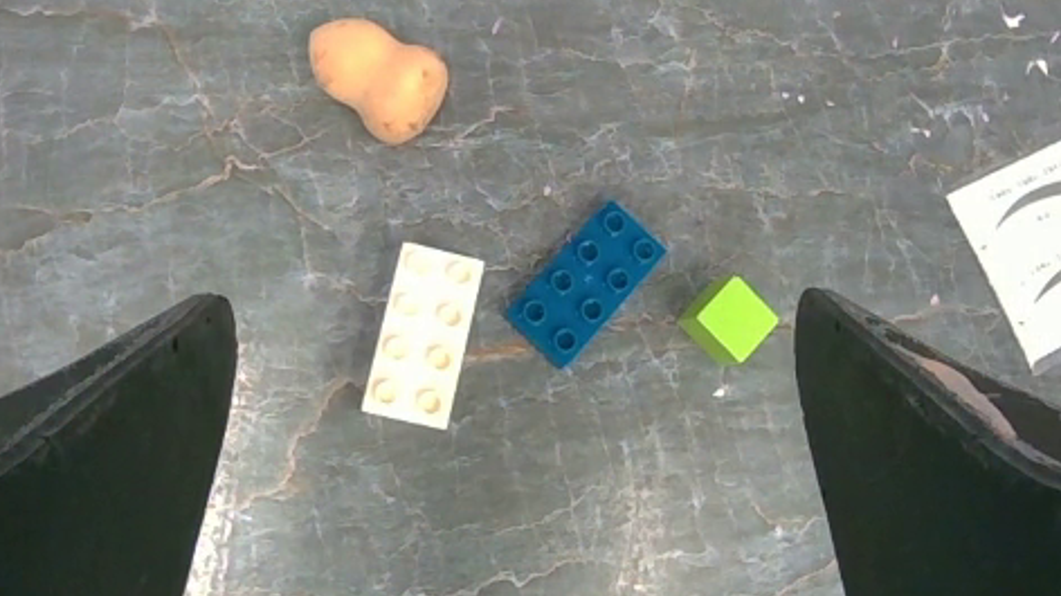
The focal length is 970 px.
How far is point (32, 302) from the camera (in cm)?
35.2
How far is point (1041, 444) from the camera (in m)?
0.087
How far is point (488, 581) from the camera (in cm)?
36.1
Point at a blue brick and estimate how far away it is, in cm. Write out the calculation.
Position in the image: (610, 257)
Opposite edges: (530, 344), (640, 225)
Size in pixels = √((640 - 530)² + (344 - 225)²) = 162 px
Physical size ≈ 6.4 cm
Distance = focal length · physical size / size in pixels = 970 · 6.4 / 162 = 38.3 cm
